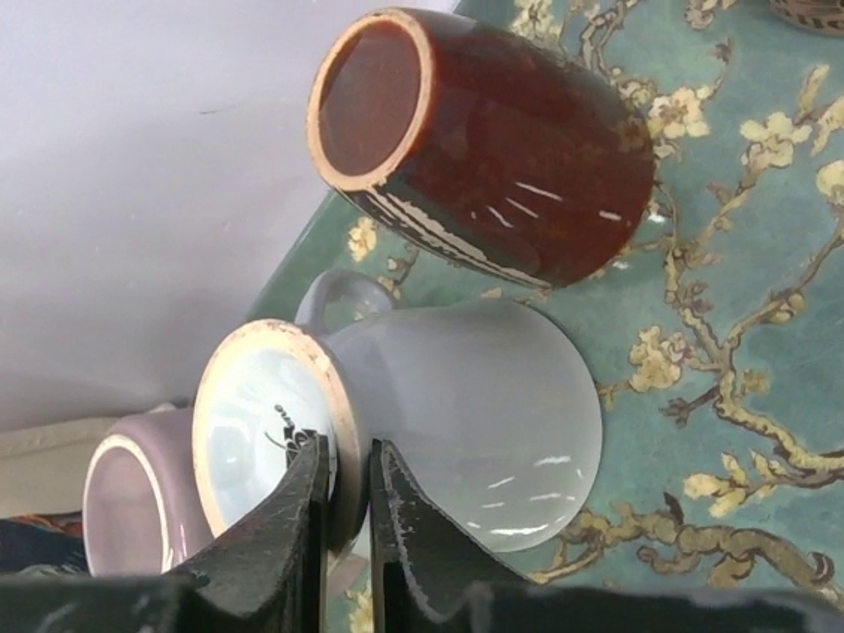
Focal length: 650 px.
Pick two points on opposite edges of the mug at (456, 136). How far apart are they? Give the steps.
Actual size ≈ 9.9 cm
Edge pixels: (318, 75), (639, 218)
Size in pixels = √((639 − 318)² + (218 − 75)²) = 351 px
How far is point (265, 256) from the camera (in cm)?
32.9
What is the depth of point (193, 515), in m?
0.212
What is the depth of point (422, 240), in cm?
17.1
